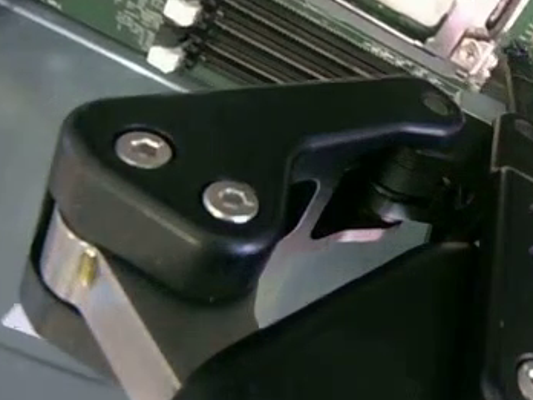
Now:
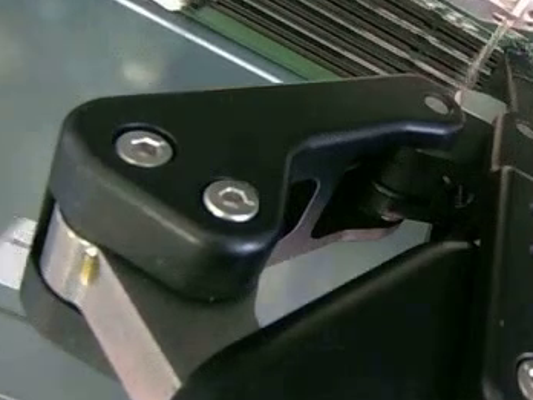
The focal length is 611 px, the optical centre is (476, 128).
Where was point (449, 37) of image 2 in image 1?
hidden
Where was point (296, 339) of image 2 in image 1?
on the gripper
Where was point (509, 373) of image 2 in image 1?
on the gripper
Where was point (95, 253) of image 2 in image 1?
on the gripper
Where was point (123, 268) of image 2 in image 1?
on the gripper
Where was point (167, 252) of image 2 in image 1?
on the gripper
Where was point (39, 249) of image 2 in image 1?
on the gripper
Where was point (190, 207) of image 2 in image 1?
on the gripper
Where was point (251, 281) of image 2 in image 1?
on the gripper
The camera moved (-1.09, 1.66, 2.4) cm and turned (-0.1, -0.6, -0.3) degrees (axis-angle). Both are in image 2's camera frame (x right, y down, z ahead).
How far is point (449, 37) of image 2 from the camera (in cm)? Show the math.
Match in image 1: hidden, so can't triangulate
Depth: about 21.0 cm
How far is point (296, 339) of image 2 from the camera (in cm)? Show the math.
Match in image 1: it moves with the camera, so can't triangulate
Depth: about 6.3 cm
